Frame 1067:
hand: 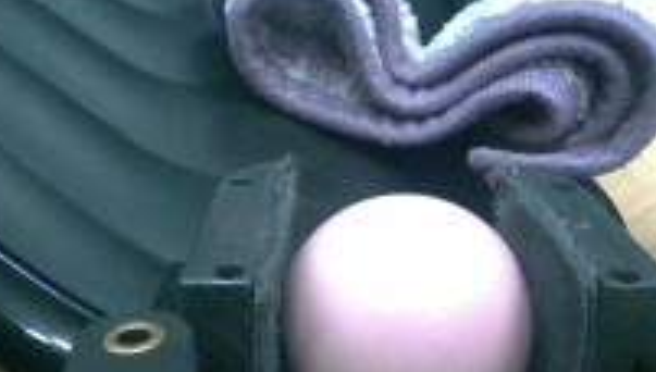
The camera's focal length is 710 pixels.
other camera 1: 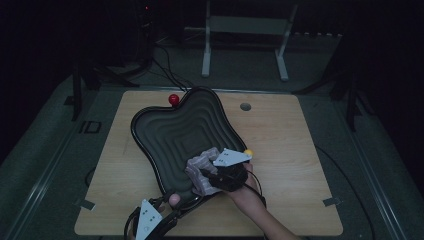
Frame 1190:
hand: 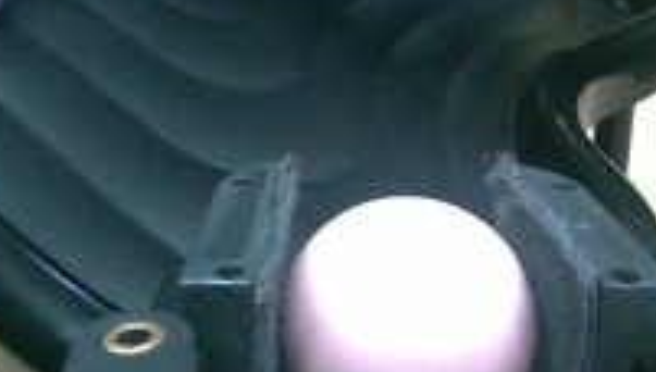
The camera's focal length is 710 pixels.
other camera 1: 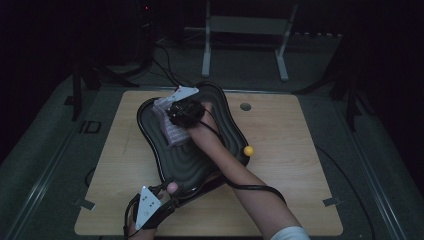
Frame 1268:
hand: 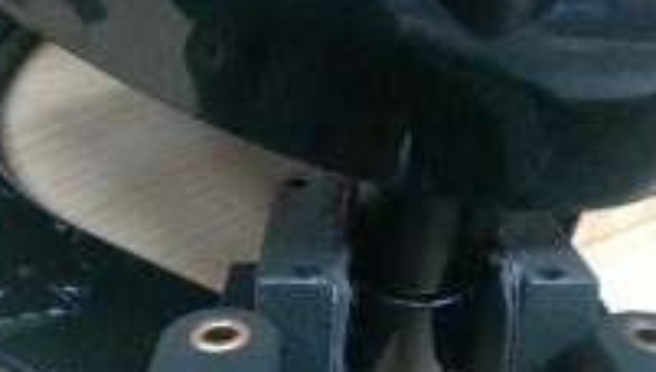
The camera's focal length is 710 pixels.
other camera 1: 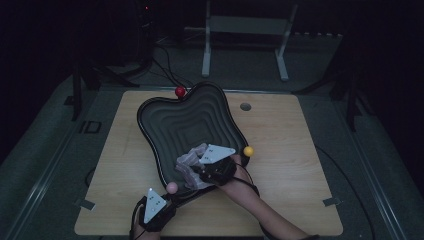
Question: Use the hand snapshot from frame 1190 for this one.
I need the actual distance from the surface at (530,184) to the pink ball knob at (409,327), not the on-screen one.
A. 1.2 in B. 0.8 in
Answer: A

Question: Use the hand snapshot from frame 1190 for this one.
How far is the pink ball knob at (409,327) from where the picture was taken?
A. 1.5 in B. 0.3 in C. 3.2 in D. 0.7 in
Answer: C

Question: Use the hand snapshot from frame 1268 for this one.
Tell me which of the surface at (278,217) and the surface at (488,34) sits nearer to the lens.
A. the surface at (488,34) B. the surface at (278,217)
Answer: A

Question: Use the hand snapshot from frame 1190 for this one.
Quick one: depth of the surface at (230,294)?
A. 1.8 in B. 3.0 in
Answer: B

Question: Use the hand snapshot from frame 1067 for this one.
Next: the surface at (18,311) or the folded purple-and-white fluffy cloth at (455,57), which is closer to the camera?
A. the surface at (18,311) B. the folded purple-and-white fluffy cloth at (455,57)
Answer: A

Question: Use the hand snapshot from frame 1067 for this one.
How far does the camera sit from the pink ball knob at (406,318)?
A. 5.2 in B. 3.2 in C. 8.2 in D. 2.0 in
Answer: B

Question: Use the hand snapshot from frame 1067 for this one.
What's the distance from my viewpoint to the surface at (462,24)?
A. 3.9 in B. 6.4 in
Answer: B

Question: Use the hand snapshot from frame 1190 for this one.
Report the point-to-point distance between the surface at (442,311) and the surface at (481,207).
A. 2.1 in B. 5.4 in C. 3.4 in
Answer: C

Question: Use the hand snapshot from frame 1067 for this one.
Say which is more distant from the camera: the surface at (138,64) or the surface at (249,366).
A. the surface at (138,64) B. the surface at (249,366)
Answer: A

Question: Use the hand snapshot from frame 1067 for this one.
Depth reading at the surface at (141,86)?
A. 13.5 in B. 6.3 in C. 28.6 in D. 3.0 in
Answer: B

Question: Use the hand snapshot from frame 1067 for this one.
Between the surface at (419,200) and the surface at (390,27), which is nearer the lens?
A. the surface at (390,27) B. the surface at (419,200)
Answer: B

